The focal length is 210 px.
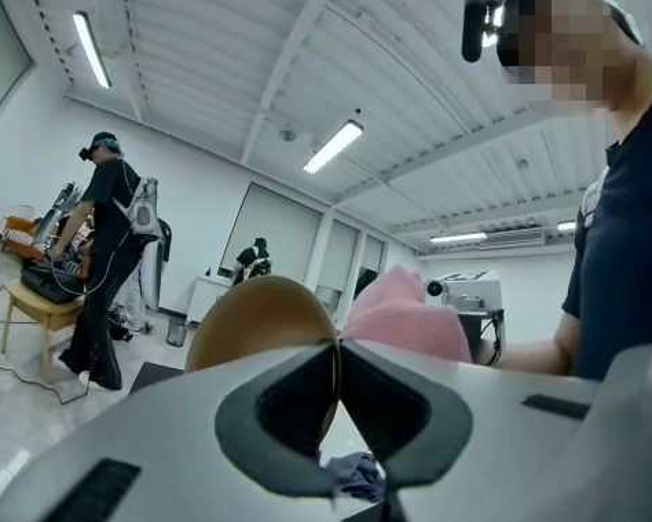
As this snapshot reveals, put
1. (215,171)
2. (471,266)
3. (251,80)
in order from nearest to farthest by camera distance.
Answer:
1. (251,80)
2. (215,171)
3. (471,266)

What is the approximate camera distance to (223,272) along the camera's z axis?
11.032 feet

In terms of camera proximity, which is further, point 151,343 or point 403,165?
point 403,165

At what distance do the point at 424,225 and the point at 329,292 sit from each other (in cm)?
247.7

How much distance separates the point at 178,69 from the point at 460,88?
10.033 feet

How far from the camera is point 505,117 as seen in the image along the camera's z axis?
1.331 metres

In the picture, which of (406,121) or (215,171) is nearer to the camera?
(406,121)

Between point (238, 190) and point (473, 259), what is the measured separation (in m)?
5.182

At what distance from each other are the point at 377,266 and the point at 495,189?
3126 millimetres

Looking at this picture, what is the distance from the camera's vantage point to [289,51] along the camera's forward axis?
1215 mm

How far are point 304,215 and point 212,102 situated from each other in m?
2.560

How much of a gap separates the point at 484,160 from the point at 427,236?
9.240 feet

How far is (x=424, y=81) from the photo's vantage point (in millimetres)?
1321

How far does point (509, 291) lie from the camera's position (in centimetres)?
336.6

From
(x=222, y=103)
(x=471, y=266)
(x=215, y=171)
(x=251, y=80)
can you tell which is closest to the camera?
(x=251, y=80)

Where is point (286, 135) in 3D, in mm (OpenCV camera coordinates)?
(-446, -1394, 2054)

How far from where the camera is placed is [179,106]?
86.38 inches

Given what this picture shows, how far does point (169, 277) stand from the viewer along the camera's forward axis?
2875mm

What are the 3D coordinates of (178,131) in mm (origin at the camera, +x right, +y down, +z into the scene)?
(-2465, -2072, 2611)

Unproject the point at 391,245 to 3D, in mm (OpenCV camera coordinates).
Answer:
(1635, -365, 5044)

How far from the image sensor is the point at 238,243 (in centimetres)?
349.2

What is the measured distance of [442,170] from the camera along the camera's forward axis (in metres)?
2.424

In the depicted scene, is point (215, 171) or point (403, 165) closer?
point (403, 165)
